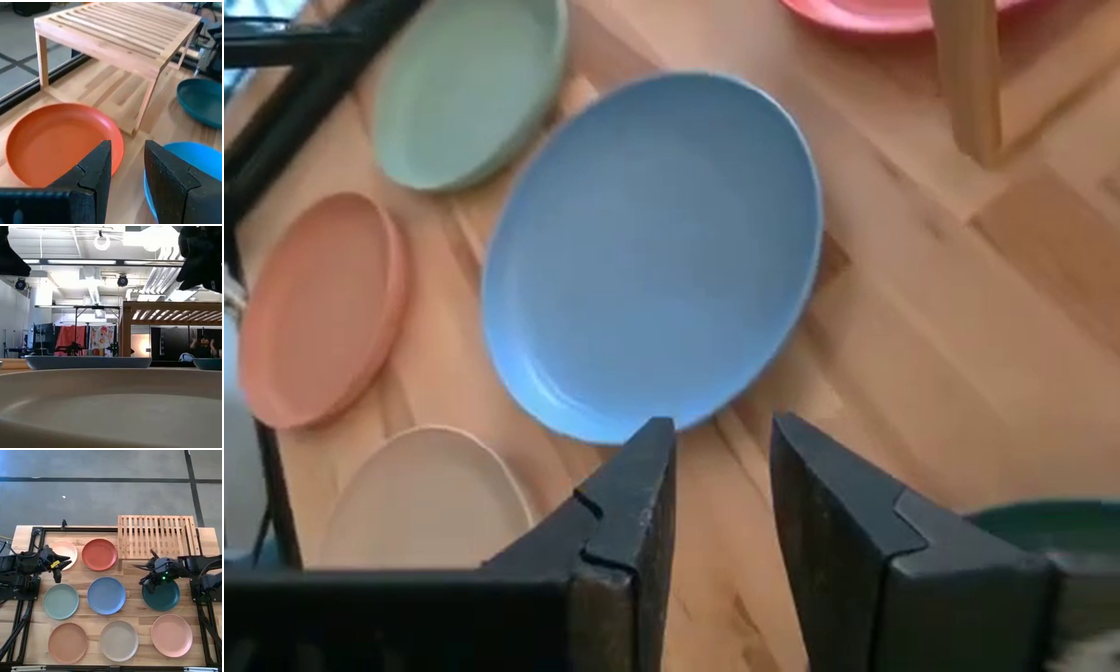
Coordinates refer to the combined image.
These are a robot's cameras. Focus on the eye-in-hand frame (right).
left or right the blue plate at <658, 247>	left
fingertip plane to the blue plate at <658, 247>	0.23 metres
